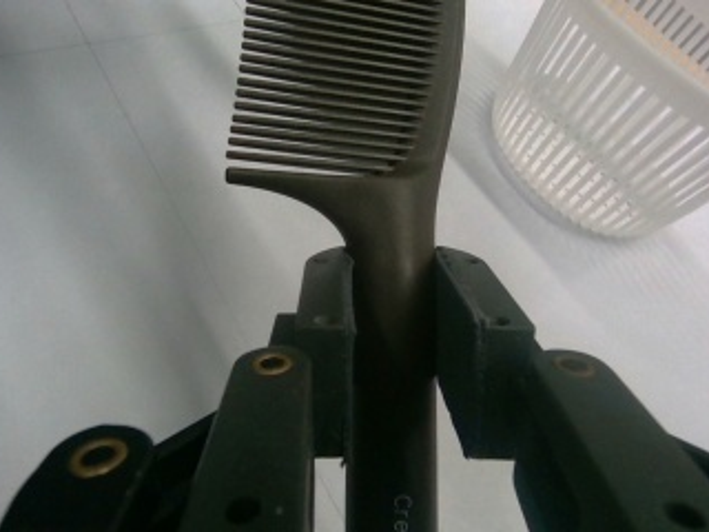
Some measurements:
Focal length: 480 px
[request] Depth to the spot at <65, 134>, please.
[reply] approx. 21.9 cm
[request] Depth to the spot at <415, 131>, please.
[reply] approx. 9.1 cm
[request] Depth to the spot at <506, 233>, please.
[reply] approx. 25.6 cm
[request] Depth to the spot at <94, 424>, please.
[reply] approx. 16.5 cm
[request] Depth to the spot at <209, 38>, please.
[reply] approx. 27.5 cm
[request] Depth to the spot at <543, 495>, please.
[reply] approx. 6.2 cm
